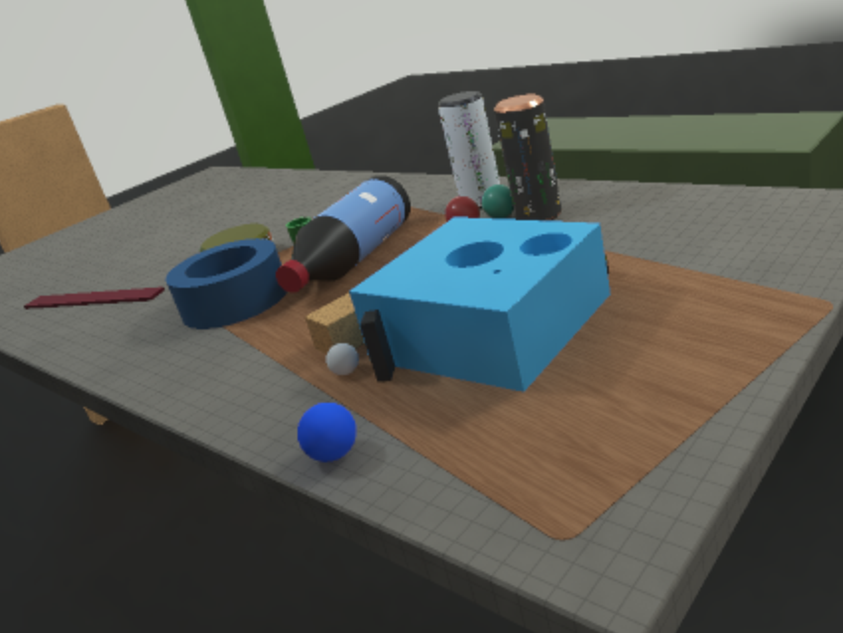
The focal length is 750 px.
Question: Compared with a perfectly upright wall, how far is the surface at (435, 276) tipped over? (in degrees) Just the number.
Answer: 90

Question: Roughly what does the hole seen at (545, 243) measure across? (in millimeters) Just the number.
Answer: 43

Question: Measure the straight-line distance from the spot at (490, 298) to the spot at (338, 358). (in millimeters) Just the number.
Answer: 146

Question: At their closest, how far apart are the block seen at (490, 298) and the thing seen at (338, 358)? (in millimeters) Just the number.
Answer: 9

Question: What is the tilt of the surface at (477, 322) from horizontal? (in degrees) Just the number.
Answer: 90

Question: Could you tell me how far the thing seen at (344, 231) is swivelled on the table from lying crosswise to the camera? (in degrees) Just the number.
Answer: 64

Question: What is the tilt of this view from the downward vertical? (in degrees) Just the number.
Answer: 64

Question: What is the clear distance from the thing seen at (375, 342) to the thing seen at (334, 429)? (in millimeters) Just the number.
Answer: 66

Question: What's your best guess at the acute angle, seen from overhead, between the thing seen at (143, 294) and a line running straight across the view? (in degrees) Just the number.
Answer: 19

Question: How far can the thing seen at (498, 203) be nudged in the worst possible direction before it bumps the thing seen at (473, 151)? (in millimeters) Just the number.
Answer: 23

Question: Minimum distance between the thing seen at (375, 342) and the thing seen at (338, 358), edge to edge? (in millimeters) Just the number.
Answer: 18

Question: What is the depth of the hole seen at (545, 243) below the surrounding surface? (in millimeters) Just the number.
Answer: 16

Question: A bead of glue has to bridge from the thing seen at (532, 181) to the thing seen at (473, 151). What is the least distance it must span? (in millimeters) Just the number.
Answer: 55

